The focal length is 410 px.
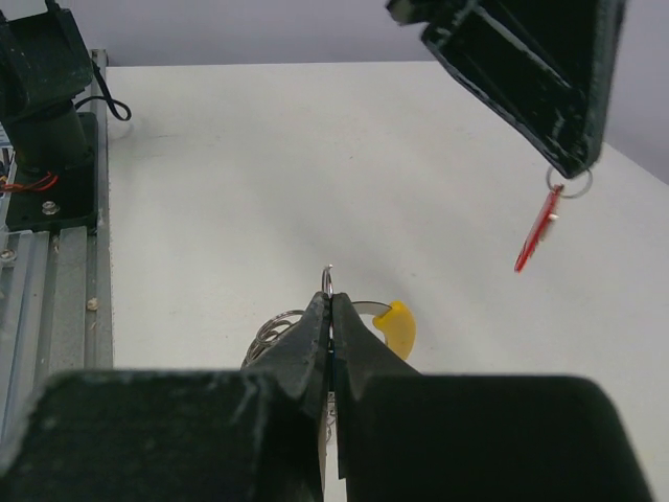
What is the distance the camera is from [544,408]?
1.28 inches

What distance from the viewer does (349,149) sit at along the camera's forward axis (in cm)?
51.8

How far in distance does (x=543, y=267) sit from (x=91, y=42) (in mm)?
697

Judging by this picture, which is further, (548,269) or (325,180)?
(325,180)

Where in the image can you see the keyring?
(326, 276)

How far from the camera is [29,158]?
1.262 feet

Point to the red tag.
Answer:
[539, 227]

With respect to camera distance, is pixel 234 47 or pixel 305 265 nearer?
pixel 305 265

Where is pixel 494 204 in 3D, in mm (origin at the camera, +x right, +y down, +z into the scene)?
(185, -58, 474)

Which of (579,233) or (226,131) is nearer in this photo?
(579,233)

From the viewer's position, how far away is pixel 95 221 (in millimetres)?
375

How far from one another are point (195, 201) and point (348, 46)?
513 millimetres

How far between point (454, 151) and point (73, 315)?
1.543ft

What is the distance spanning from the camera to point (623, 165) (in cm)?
58.2

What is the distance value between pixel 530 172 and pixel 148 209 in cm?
46.6

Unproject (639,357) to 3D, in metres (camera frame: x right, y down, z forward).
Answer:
(0.259, 0.088, 0.343)

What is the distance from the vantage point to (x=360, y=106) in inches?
23.90

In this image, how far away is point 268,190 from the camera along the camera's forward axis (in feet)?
1.431

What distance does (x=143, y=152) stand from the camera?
45.8cm
